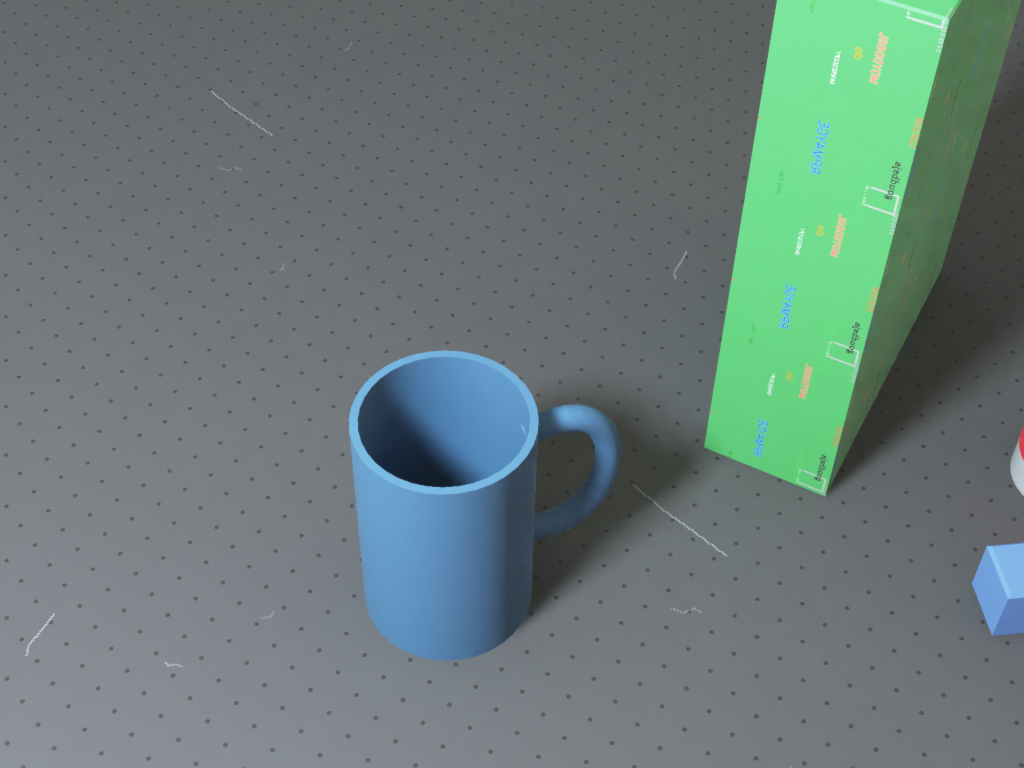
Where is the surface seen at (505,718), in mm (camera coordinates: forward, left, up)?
(588, 2, -123)

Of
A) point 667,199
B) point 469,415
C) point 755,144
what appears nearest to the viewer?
point 755,144

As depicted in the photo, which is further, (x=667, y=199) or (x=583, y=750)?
(x=667, y=199)

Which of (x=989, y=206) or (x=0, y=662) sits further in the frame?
(x=989, y=206)

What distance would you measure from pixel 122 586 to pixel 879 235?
0.317 metres

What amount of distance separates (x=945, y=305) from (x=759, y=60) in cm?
19.7

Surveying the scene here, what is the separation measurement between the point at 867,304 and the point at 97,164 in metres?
0.407

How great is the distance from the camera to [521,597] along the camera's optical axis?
60.1cm

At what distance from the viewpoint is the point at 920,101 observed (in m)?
0.509

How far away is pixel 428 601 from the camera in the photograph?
0.576 m

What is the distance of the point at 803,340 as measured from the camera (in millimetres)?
605

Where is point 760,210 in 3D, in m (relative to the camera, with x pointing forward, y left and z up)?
(0.572, -0.089, 0.062)

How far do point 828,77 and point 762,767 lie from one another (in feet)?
0.805

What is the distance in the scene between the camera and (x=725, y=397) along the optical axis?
2.126 feet

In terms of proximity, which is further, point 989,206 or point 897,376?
point 989,206

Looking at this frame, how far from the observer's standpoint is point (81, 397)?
2.264 feet

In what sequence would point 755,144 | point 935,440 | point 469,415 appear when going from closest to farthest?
point 755,144
point 469,415
point 935,440

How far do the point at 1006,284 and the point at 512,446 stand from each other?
0.289 metres

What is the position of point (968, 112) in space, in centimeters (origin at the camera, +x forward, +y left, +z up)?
(61.7, -17.7, 10.5)

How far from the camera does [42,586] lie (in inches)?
24.56

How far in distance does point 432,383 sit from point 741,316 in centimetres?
12.4

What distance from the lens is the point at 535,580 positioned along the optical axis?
629 mm

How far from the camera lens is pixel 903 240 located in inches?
22.88
